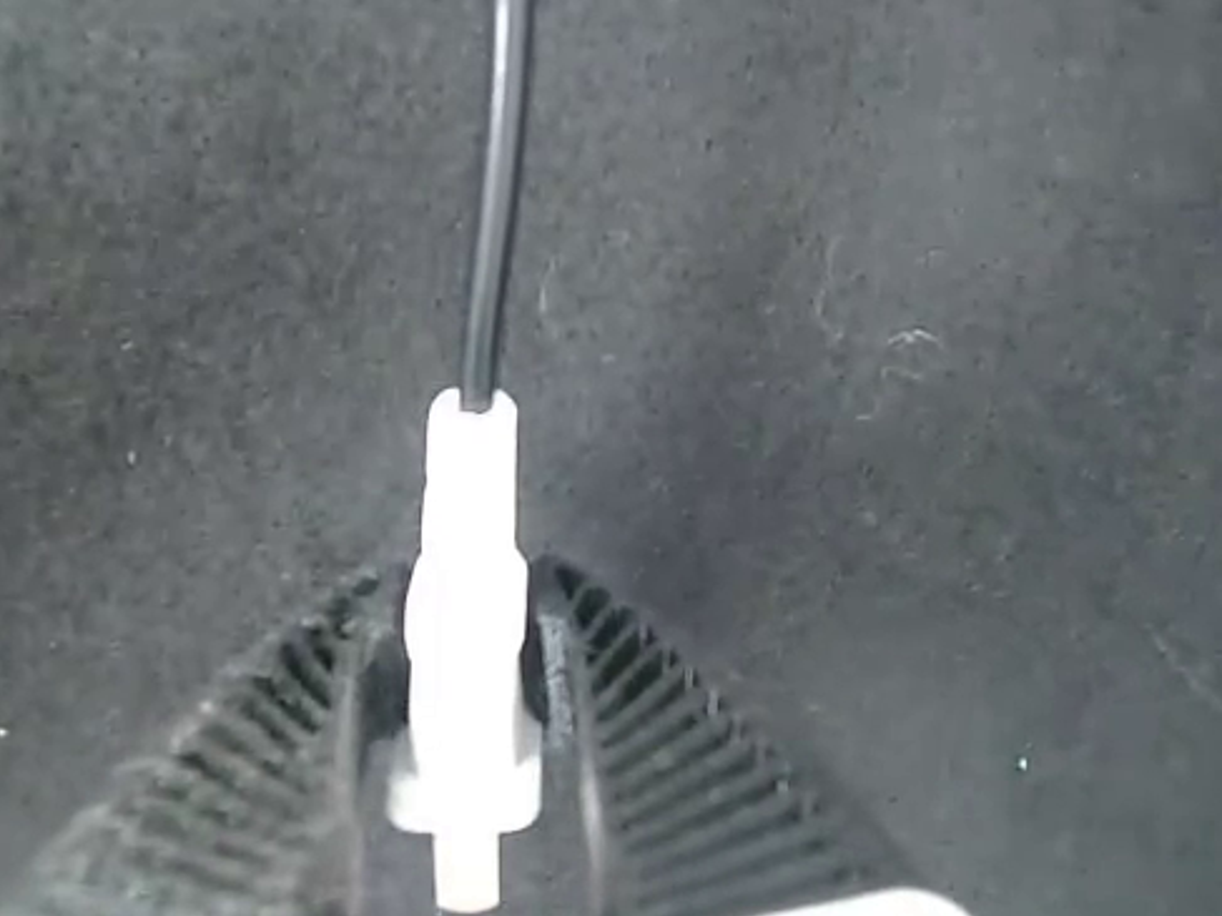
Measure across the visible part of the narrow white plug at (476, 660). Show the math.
Physical size ≈ 5.6 cm
Opposite edges: (455, 909), (500, 391)
Apparent size = √((500 − 455)² + (909 − 391)²) = 520 px
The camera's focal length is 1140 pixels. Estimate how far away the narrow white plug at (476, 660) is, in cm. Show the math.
Depth = focal length × physical size / apparent size = 1140 × 5.6 / 520 = 12.3 cm
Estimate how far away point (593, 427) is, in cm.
14.9
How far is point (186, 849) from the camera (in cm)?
8.5
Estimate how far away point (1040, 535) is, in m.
0.151
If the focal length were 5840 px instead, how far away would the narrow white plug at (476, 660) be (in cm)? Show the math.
Depth = focal length × physical size / apparent size = 5840 × 5.6 / 520 = 62.9 cm
